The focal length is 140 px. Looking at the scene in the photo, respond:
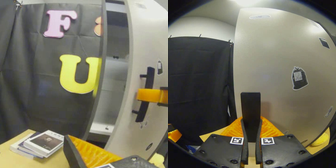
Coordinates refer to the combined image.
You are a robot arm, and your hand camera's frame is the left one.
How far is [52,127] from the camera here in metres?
1.106

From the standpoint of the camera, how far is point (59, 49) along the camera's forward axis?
1.125m

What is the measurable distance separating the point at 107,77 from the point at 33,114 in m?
0.740

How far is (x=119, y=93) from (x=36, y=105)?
0.716 meters

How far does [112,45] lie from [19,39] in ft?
2.826

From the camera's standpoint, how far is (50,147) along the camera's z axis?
27.55 inches

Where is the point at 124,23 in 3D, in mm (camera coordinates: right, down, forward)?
(302, -416, 767)

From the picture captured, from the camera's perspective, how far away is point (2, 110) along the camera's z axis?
105.6cm

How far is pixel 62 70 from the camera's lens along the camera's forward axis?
110.2 centimetres

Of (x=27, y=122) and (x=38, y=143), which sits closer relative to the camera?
(x=38, y=143)

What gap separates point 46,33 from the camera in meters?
1.144

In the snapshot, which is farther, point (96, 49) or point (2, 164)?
point (96, 49)

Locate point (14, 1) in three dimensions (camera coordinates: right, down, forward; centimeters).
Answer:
(-71.3, -112.4, 113.6)

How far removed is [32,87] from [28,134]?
488mm

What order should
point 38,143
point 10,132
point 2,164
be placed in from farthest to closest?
point 10,132 > point 38,143 > point 2,164

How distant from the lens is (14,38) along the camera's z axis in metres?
1.081

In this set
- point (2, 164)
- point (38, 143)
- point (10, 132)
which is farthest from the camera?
point (10, 132)

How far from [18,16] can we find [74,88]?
40.84 inches

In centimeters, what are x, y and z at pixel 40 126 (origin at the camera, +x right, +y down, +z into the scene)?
(-36.4, 44.4, 111.1)

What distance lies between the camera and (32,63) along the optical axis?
1142 millimetres

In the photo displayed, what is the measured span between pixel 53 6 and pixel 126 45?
2.996ft

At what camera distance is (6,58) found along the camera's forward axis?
1.088 metres
